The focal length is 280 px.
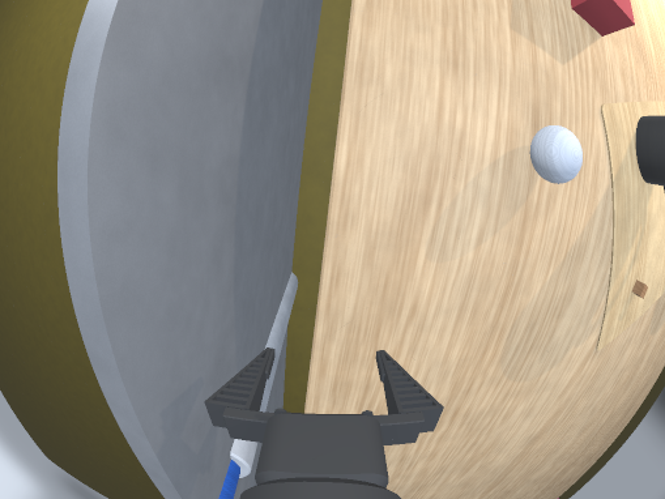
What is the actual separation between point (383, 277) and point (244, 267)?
161mm

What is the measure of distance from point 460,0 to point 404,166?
16.9 centimetres

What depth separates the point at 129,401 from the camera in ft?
0.31

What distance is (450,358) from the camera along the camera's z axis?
0.816 ft

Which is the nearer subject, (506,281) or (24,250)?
(506,281)

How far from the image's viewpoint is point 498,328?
24.1cm

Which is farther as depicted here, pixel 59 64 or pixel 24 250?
pixel 24 250

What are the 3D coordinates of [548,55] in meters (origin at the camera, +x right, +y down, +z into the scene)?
(0.211, -0.183, 0.165)

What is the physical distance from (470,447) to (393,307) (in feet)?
0.96

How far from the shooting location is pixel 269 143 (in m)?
0.34

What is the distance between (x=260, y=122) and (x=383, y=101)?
155 mm

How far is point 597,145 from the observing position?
0.19m

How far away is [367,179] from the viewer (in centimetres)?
20.1

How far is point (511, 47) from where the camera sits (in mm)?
166

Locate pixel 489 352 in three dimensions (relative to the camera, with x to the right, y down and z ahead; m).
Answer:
(0.165, 0.108, 0.249)

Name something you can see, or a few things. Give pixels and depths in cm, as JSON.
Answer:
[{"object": "ball", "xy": [555, 154], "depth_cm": 15.5}]

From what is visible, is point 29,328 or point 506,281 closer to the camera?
point 506,281

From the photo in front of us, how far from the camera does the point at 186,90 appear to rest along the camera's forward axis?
119mm
